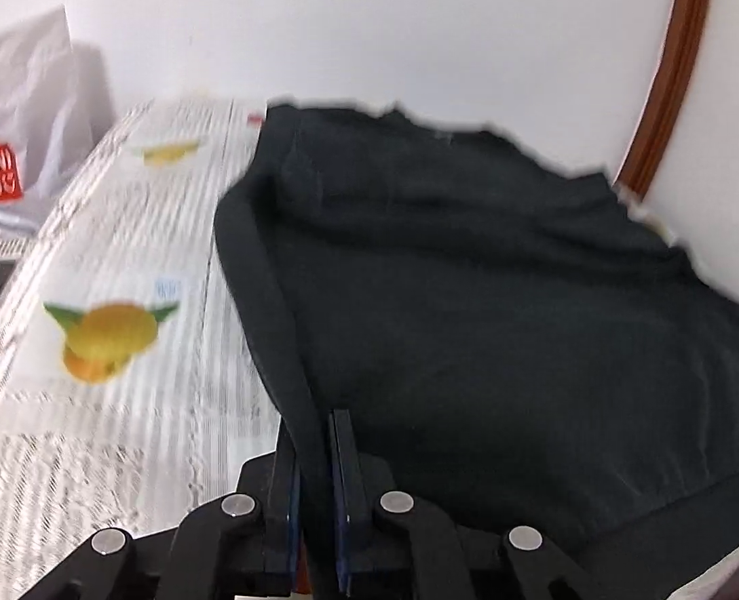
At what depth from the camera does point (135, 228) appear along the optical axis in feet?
0.904

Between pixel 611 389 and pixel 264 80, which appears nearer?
pixel 611 389

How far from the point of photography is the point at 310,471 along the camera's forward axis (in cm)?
10.1

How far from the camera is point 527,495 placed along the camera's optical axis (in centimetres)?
17.8

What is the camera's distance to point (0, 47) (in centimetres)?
28.8

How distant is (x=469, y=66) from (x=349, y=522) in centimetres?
69.2

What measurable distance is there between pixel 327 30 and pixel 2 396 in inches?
23.20

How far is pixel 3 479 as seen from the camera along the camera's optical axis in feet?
0.404

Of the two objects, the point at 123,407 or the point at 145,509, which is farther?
the point at 123,407

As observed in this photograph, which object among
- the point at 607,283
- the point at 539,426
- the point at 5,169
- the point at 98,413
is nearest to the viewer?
the point at 98,413

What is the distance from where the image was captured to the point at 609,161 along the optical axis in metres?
0.768

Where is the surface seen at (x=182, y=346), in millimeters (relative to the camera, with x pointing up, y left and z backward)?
(-25, 100, -210)

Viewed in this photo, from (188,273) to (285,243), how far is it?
0.071m

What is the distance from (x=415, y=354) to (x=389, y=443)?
6.2 centimetres

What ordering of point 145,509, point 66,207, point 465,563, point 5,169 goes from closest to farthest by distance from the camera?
1. point 465,563
2. point 145,509
3. point 66,207
4. point 5,169

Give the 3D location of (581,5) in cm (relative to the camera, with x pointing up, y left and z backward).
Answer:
(51.3, -39.6, -53.4)

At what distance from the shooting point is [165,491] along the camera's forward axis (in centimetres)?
15.1

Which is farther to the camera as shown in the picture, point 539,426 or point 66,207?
point 66,207

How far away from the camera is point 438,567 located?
0.062 metres

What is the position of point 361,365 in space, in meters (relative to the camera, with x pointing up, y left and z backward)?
(-0.033, 0.004, -0.213)

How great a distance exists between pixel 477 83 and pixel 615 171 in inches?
16.32

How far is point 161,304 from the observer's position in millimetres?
229

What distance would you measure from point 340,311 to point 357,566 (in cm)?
18.4
